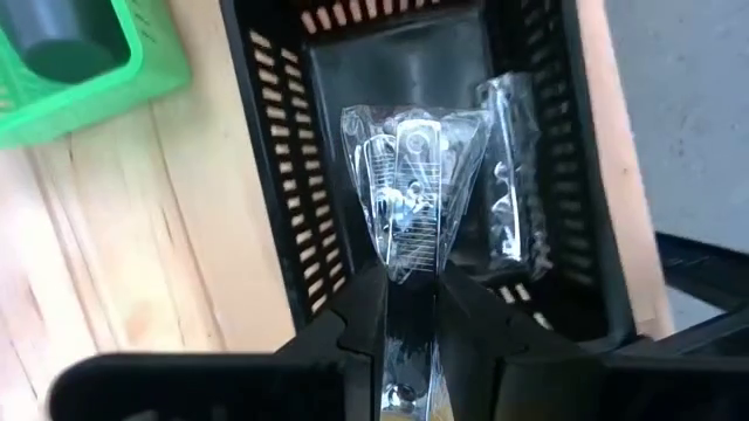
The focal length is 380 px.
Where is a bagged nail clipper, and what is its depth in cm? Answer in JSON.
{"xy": [519, 247], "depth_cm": 16.1}
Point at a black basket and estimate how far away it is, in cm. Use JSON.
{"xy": [329, 54], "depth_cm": 17.6}
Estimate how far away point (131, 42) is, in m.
0.128
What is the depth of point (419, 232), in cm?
10.2
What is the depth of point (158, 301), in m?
0.199
